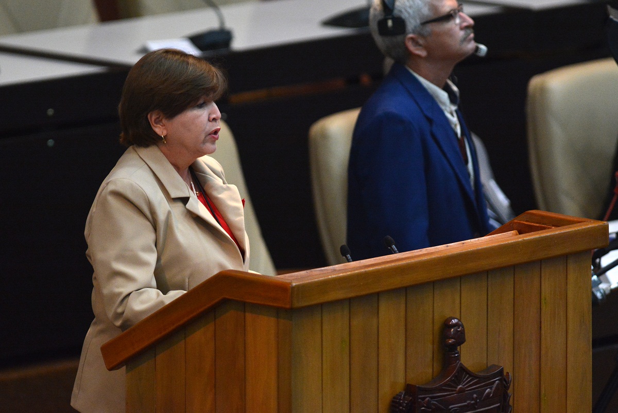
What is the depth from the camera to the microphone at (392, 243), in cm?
1163.7
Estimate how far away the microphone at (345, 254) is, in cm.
1164.0
